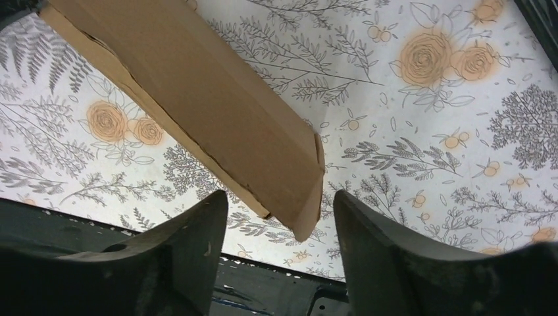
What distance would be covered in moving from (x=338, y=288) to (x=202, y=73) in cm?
27.3

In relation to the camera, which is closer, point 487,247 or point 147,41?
point 147,41

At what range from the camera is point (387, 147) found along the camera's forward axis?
0.259 meters

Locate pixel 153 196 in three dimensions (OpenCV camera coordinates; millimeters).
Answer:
(-132, 36, 291)

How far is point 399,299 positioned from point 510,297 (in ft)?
0.101

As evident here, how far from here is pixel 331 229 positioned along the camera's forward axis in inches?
11.42

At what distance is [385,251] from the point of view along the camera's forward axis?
73mm

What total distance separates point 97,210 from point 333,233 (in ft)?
0.825

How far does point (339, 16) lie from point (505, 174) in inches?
8.14

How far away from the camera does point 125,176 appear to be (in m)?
0.286

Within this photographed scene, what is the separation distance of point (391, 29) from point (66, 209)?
0.366 meters

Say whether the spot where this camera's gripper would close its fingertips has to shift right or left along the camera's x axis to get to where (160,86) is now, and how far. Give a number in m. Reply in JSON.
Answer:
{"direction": "left", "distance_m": 0.052}

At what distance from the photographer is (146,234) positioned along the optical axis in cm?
9.0

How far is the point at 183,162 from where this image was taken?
0.277 meters

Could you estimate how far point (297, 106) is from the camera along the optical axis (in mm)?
252

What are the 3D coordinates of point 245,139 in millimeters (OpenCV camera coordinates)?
(-17, -10, 132)

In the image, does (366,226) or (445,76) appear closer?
(366,226)

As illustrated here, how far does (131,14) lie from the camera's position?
0.126m

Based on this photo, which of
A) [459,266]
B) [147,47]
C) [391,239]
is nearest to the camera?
[459,266]

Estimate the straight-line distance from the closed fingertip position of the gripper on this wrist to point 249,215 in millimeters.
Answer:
150

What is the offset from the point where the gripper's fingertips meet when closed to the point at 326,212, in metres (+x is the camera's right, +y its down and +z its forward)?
(0.045, 0.033, 0.135)

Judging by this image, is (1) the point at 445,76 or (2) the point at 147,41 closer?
(2) the point at 147,41

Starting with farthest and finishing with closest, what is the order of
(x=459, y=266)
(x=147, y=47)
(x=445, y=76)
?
(x=445, y=76)
(x=147, y=47)
(x=459, y=266)

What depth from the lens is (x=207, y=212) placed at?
10.9 cm

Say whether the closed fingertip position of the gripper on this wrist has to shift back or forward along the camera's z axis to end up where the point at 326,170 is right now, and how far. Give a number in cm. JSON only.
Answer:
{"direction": "forward", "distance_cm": 12.0}

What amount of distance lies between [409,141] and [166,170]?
0.232 meters

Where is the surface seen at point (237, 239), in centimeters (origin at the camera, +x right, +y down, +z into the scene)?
(-4.7, 8.2, 30.1)
